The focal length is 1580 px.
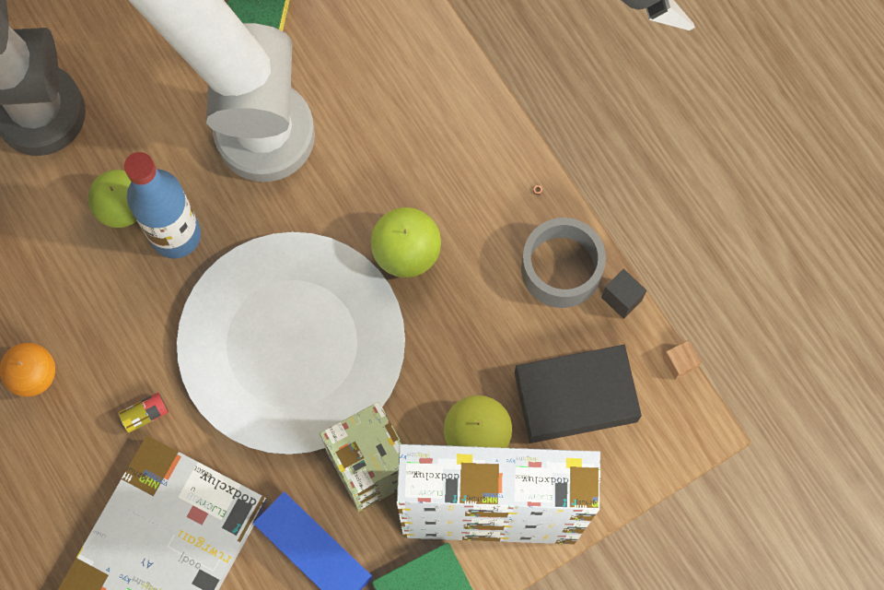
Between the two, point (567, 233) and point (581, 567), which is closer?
point (567, 233)

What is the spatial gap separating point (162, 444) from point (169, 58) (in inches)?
18.60

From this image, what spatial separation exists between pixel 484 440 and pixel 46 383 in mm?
492

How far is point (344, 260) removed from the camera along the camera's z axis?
1822mm

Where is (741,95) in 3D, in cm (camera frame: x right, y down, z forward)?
(53.2, -35.4, 281.0)

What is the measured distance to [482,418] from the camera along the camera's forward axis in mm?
1716

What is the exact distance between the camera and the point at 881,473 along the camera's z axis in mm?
2632

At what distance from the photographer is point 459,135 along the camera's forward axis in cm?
187.7

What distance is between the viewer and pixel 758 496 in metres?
2.621

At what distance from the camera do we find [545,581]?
2585 millimetres

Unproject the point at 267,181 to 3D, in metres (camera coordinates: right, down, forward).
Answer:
(-0.204, -0.133, 1.855)

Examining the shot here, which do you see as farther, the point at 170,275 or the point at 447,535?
the point at 170,275

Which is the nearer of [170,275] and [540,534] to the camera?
[540,534]

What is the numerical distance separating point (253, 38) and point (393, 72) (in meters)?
0.283

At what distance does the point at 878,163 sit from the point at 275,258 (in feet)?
4.471

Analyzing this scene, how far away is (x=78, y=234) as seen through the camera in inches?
72.58

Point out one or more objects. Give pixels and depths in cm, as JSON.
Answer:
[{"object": "box", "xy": [365, 454], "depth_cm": 164.5}, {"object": "plate", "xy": [289, 340], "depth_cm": 180.6}]

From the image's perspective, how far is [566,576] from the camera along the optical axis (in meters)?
2.587
